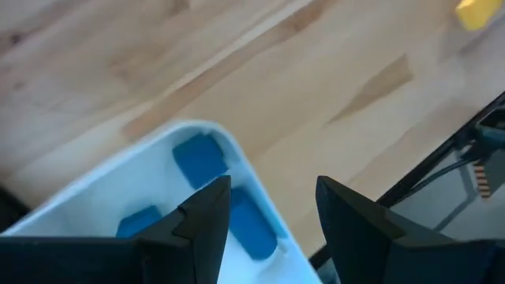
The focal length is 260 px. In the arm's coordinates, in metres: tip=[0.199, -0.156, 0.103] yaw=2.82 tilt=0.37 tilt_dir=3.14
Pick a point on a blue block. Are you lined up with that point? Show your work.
Blue block: at (199, 153)
Spot straight below the gripper: (218, 136)
Offset right in the picture ≈ -0.020 m
Offset up in the picture ≈ -0.007 m
Picture right, in the arm's axes = (cos(yaw), sin(yaw)) = (cos(2.82), sin(2.82)) = (-0.949, 0.316)
Picture up, in the arm's axes = (-sin(yaw), cos(yaw)) = (-0.316, -0.949)
Move = offset right × picture right + offset up × picture up = -0.020 × (-0.949, 0.316) + (-0.007) × (-0.316, -0.949) = (0.021, 0.000) m
Target = tip + move = (0.199, -0.156) + (0.021, 0.000) = (0.220, -0.156) m
Length of the move = √(0.021² + 0.000²) = 0.021 m
Lined up (within 0.02 m)? 0.021 ≥ 0.02, so no
